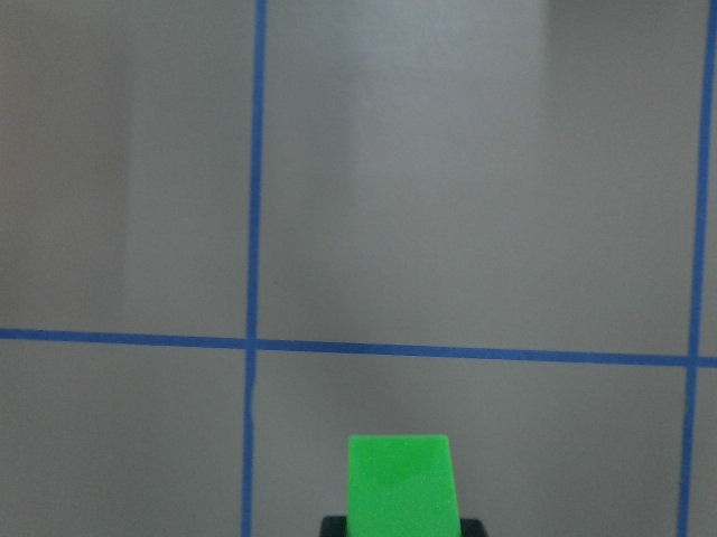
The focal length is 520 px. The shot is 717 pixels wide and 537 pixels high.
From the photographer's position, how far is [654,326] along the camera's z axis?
1.536 feet

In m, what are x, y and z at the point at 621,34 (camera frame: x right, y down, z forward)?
(0.232, -0.207, 0.458)

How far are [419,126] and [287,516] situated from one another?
0.376 m

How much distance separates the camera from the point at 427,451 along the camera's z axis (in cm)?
17.0

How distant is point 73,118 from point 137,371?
236mm

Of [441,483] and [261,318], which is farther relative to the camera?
[261,318]

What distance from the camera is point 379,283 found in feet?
1.536

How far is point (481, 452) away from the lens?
0.474 metres

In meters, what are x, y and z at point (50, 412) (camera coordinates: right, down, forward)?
(-0.284, 0.134, 0.474)

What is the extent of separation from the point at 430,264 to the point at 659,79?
0.261 m

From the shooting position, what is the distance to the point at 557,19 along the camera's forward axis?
45.7 centimetres

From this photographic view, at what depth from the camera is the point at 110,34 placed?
0.461 m

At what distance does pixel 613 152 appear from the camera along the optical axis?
1.515 ft

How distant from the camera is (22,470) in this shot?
477 millimetres

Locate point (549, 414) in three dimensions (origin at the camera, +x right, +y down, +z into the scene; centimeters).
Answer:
(17.3, 13.5, 47.2)

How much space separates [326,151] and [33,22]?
0.940 ft

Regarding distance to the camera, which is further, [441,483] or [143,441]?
[143,441]

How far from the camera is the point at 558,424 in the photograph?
47.3cm

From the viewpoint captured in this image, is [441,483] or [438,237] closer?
[441,483]

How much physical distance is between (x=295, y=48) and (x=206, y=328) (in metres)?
0.263

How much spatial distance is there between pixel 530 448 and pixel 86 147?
48.6cm
